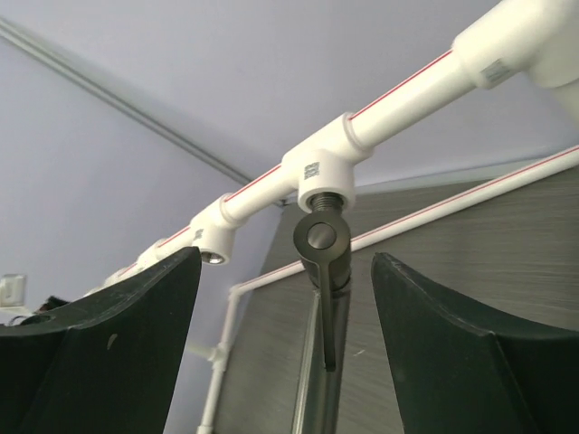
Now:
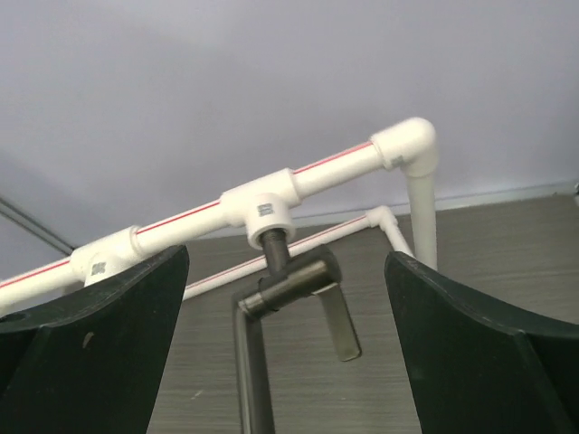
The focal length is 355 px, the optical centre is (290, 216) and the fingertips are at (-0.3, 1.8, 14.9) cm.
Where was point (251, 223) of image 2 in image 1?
[300, 188]
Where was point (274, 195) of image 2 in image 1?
[325, 151]
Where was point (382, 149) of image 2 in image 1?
[465, 58]
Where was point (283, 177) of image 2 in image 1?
[336, 126]
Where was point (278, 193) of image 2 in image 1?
[329, 147]
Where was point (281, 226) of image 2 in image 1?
[328, 190]
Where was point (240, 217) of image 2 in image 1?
[297, 181]
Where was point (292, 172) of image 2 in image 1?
[349, 117]
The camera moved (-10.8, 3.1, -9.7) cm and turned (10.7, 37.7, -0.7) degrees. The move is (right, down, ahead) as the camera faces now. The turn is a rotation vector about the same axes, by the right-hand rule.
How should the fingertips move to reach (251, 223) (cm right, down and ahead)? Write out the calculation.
In image 1: (300, 188)
Lens distortion: small
Without the rotation = (300, 188) rotated by (-10.7, -37.7, 0.7) degrees = (30, 257)
Shift in x = 30 − 251 = -221 px
Pixels from centre = 30 − 290 = -260 px
Depth = (focal length × move right − pixels from centre × move ahead) ÷ shift = (355 × (-10.8) − (-260) × (-9.7)) ÷ (-221) = (-3834 − 2522) ÷ (-221) = -6356 ÷ (-221) = 28.8 cm
Right of the camera = (x − centre x) × depth ÷ focal length = (251 − 290) × 28.8 ÷ 355 = -3.2 cm
Down from the camera = (y − centre y) × depth ÷ focal length = (223 − 216) × 28.8 ÷ 355 = 0.6 cm
From the fingertips = (right, down, depth) − fingertips = (-3.2, 0.6, 28.8) − (-0.3, 1.8, 14.9) = (-2.9, -1.2, 13.9) cm
Between the fingers? no
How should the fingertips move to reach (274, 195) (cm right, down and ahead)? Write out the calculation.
In image 1: (325, 151)
Lens distortion: small
Without the rotation = (325, 151) rotated by (-10.7, -37.7, 0.7) degrees = (69, 214)
Shift in x = 69 − 274 = -205 px
Pixels from centre = 69 − 290 = -221 px
Depth = (focal length × move right − pixels from centre × move ahead) ÷ shift = (355 × (-10.8) − (-221) × (-9.7)) ÷ (-205) = (-3834 − 2143.7) ÷ (-205) = -5977.7 ÷ (-205) = 29.2 cm
Right of the camera = (x − centre x) × depth ÷ focal length = (274 − 290) × 29.2 ÷ 355 = -1.3 cm
Down from the camera = (y − centre y) × depth ÷ focal length = (195 − 216) × 29.2 ÷ 355 = -1.7 cm
From the fingertips = (right, down, depth) − fingertips = (-1.3, -1.7, 29.2) − (-0.3, 1.8, 14.9) = (-1.0, -3.5, 14.3) cm
Between the fingers? no
